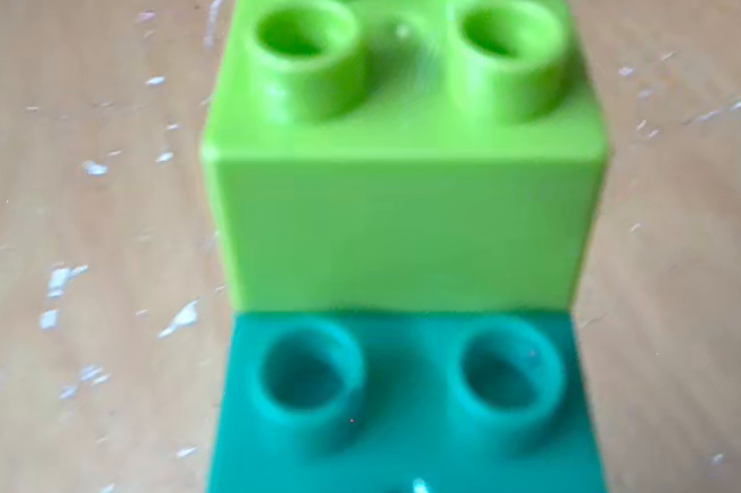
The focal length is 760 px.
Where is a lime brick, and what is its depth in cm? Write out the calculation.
Pixel: (407, 125)
Edges: (211, 106), (599, 106)
Apparent span = 599 - 211 = 388 px
Actual span ≈ 3.3 cm
Distance from the camera = focal length × actual span / apparent span = 760 × 3.3 / 388 = 6.5 cm
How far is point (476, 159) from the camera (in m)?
0.060
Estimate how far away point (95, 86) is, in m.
0.344
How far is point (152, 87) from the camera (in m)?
0.332
